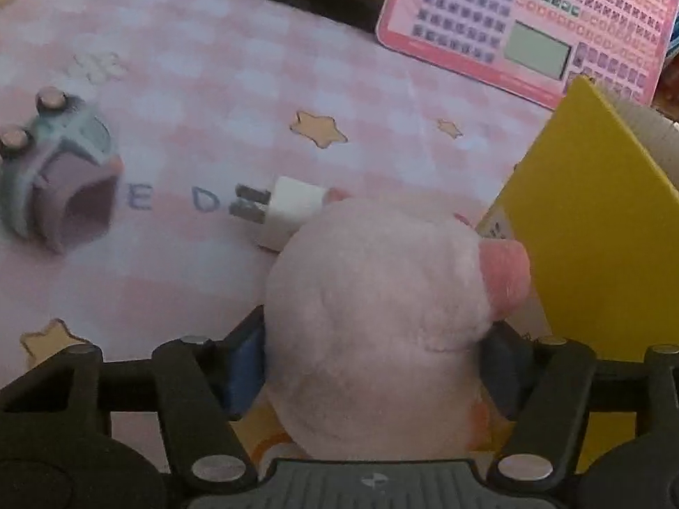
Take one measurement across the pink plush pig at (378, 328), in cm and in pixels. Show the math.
Real span: about 5.1 cm
Opposite edges: (265, 322), (485, 335)
Apparent span = sqrt((485 - 265)^2 + (335 - 322)^2) = 220 px
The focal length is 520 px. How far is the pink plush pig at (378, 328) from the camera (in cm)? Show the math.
Depth = focal length * real span / apparent span = 520 * 5.1 / 220 = 12.1 cm
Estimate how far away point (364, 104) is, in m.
0.359
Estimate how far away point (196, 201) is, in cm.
23.2
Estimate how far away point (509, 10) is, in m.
0.459
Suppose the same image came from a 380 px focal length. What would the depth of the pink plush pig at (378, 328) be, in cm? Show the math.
Depth = focal length * real span / apparent span = 380 * 5.1 / 220 = 8.8 cm
